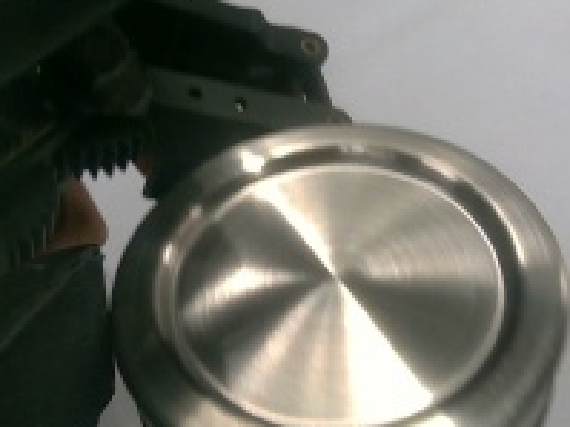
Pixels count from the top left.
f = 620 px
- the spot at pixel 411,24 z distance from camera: 44 cm
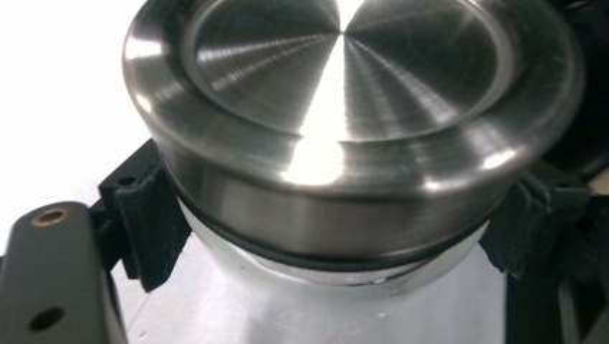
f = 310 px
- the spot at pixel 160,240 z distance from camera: 8 cm
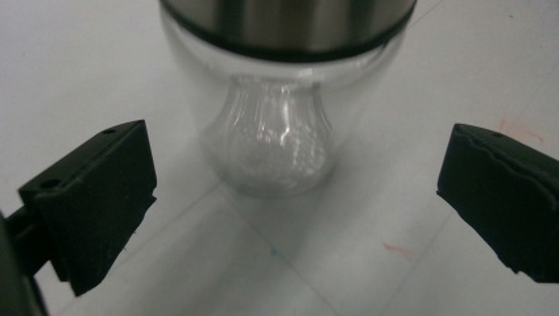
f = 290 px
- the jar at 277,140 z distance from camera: 16 cm
